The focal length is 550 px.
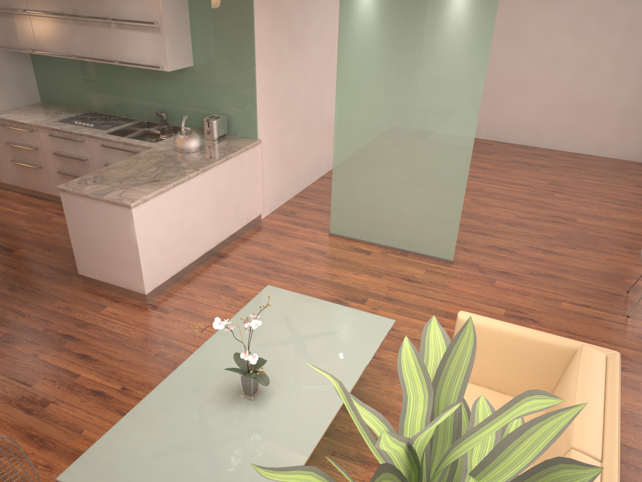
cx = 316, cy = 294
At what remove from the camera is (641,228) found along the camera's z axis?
6202 millimetres

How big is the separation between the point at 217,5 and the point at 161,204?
209 cm

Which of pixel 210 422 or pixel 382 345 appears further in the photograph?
pixel 382 345

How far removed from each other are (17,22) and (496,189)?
18.9ft

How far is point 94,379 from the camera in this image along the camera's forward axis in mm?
3809

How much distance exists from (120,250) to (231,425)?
2.31m

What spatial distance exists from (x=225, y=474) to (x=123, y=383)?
5.30ft

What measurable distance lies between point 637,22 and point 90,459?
27.9 ft

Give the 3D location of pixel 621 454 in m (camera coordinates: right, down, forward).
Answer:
(1.85, 0.97, 3.36)

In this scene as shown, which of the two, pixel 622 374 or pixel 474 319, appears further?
pixel 622 374

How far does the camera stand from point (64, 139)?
19.1ft

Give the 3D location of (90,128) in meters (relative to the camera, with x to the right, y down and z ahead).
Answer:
(-2.37, -1.74, 5.80)

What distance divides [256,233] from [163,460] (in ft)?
11.8

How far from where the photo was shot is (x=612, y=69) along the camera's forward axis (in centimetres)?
783

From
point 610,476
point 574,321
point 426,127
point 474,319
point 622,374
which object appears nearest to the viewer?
point 610,476

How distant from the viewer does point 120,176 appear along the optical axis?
462 centimetres

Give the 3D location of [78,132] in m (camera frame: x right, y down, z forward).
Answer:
(-2.45, -1.66, 5.67)

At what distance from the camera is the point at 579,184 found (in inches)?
289

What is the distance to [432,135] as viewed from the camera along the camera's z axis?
4.88m

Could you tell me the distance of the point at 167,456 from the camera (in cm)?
254

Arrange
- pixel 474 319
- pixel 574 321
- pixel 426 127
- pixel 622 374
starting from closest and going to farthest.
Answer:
pixel 474 319 < pixel 622 374 < pixel 574 321 < pixel 426 127

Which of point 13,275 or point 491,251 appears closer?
point 13,275

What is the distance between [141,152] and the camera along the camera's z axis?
5.16 metres
